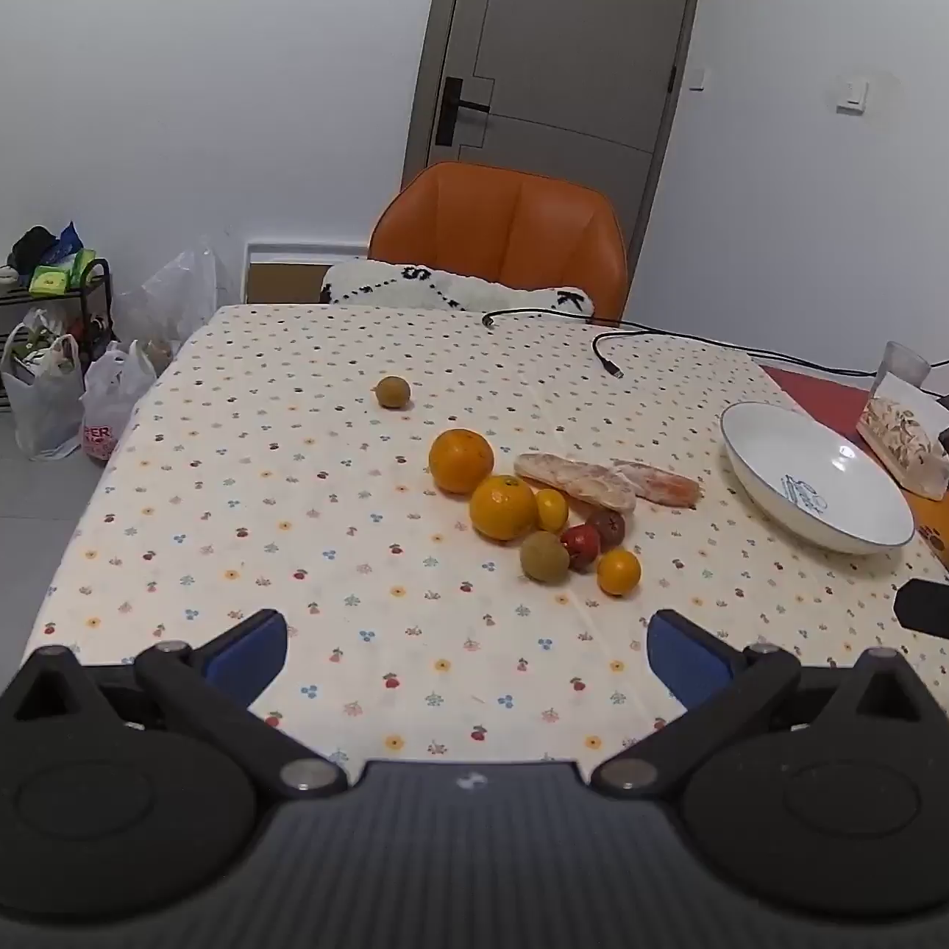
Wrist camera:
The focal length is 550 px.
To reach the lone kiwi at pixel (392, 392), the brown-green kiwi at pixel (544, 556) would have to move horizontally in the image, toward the left.
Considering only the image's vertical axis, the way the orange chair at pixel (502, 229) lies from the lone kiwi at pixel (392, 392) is up.
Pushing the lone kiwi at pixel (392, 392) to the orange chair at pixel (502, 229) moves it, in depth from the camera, farther
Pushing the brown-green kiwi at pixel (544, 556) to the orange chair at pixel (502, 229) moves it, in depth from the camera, farther
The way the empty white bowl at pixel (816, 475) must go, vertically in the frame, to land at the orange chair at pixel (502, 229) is up.
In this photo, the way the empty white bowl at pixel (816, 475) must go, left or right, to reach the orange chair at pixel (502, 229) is left.
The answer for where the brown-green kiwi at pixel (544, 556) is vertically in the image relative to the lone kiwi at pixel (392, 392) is down.
